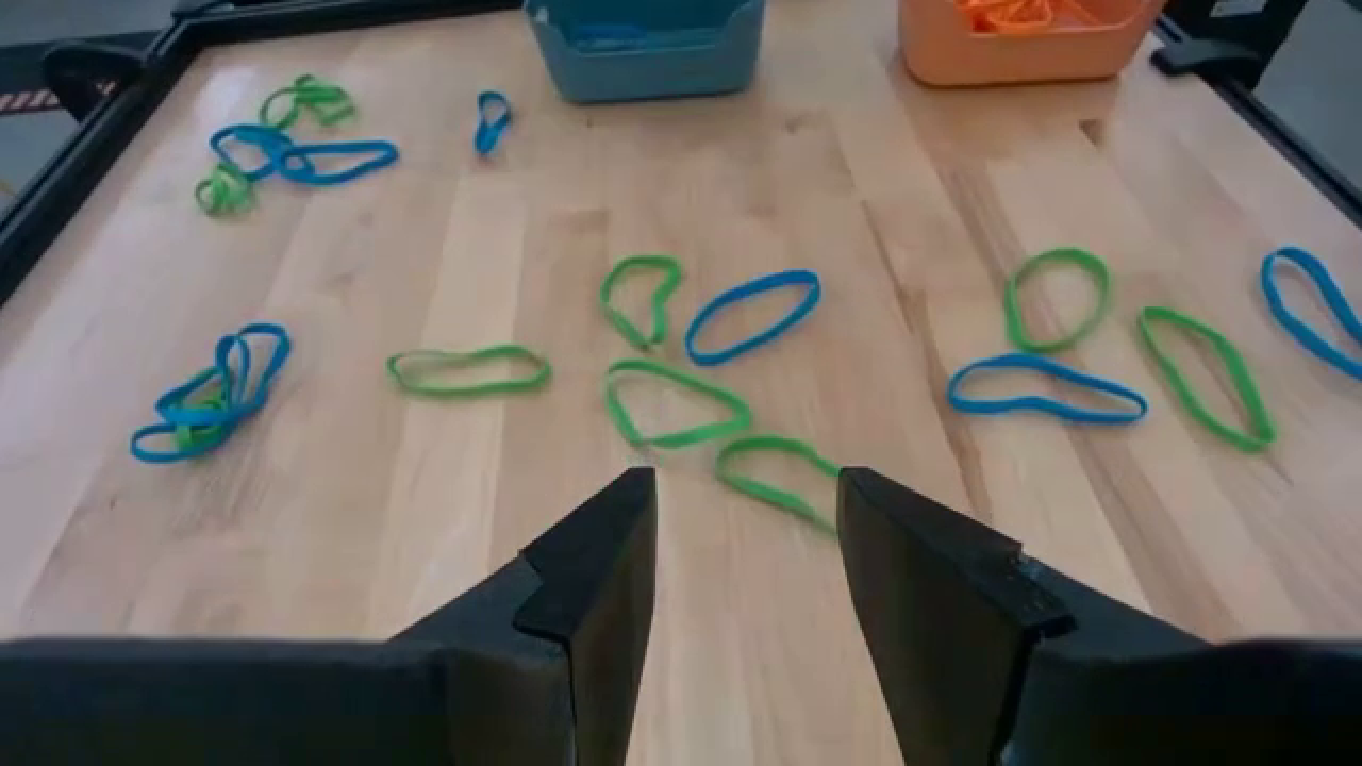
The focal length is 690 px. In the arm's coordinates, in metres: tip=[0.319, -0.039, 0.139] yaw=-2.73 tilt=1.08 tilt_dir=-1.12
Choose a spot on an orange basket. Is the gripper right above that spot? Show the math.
Orange basket: pixel (975, 41)
Going straight down, the gripper lands at: (754, 751)
Offset right in the image ~ 0.157 m
Offset up in the image ~ 0.367 m
Image right, in the arm's axes = (cos(yaw), sin(yaw)) = (cos(-2.73), sin(-2.73)) = (-0.916, -0.400)
Image up, in the arm's axes = (-sin(yaw), cos(yaw)) = (0.400, -0.916)
Move = offset right * image right + offset up * image up = 0.157 * (-0.916, -0.400) + 0.367 * (0.400, -0.916) = (0.003, -0.399) m
New position = tip + move = (0.319, -0.039) + (0.003, -0.399) = (0.322, -0.438) m
Distance to move = sqrt(0.003**2 + (-0.399)**2) = 0.399 m
Lined up (within 0.02 m)? 0.399 >= 0.02, so no
